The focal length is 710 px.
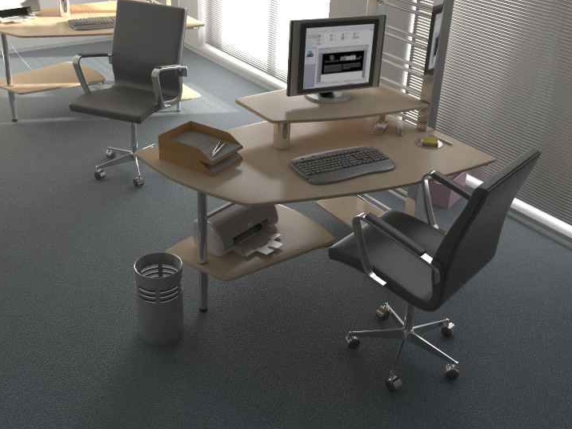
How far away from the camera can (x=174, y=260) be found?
3251 millimetres

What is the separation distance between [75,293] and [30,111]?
99.9 inches

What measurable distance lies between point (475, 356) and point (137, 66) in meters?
2.81

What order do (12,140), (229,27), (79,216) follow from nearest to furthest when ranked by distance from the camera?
(79,216), (12,140), (229,27)

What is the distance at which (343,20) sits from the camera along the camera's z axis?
3398mm

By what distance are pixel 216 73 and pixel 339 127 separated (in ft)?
10.5

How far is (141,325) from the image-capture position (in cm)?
324

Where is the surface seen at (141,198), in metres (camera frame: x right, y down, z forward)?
(-0.90, -0.10, 4.44)

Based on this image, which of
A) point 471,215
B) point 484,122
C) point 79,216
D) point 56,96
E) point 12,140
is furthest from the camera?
point 56,96

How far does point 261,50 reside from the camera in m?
6.36

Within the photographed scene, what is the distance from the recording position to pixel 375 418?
9.57 ft

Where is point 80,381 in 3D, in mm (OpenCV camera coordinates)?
(-861, 698, 3042)

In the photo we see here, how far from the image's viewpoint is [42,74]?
553cm

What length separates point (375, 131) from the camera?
3647mm

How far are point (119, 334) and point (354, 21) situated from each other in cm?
185

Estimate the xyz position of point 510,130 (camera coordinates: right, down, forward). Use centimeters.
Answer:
(141, -53, 437)

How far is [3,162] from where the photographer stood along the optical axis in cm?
481

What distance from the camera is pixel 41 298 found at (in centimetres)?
352

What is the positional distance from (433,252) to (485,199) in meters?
0.66

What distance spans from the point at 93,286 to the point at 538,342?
7.22ft

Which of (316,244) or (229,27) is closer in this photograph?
(316,244)

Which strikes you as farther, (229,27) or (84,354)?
(229,27)

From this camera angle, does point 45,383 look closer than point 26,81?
Yes
